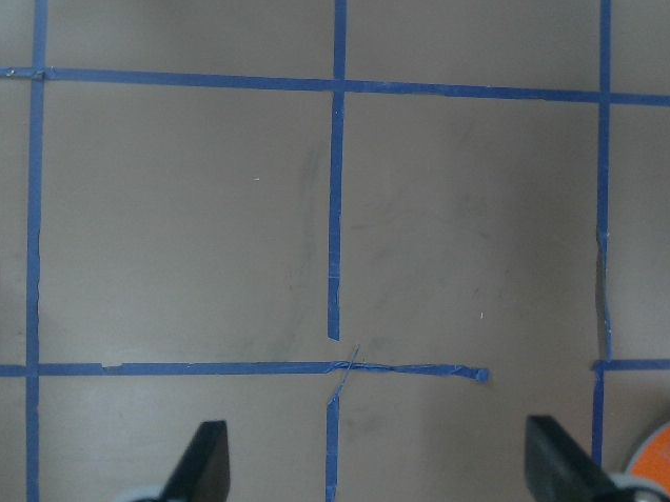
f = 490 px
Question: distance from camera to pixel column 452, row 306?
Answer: 41.8 centimeters

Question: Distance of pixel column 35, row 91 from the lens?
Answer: 38.9 centimeters

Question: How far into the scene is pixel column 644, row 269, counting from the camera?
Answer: 43.0 centimeters

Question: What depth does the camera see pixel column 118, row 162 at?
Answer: 39.5 centimeters

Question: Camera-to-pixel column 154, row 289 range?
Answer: 39.9 centimeters

